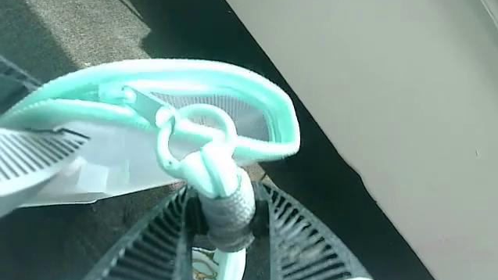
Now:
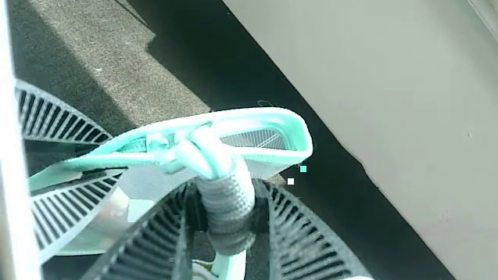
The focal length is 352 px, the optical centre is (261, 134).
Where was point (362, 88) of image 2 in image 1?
[367, 99]
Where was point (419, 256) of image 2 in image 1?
[414, 275]
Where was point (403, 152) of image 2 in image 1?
[406, 168]
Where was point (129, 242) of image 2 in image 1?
on the gripper
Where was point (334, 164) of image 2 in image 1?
[332, 176]
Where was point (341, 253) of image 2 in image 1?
on the gripper
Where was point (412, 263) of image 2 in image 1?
out of view
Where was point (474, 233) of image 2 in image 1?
[474, 255]
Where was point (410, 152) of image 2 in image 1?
[413, 169]
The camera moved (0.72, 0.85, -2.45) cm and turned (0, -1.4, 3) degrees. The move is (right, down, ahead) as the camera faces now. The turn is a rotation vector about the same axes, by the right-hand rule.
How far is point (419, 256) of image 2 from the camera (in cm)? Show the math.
In image 1: (414, 275)
Lens distortion: small
With the camera's turn undone = (414, 275) rotated by (0, 1.4, -3) degrees = (432, 268)
Parallax in x = 432 - 419 = 13 px
Pixels from centre = 432 - 261 = 171 px
Depth = (focal length · move right - pixels from centre · move ahead) / parallax = (352 · 0.72 - 171 · (-2.45)) / 13 = (253.44 - (-418.95)) / 13 = 672.39 / 13 = 51.7 cm
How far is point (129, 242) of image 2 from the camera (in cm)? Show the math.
In image 1: it moves with the camera, so can't triangulate
Depth ≈ 9.7 cm
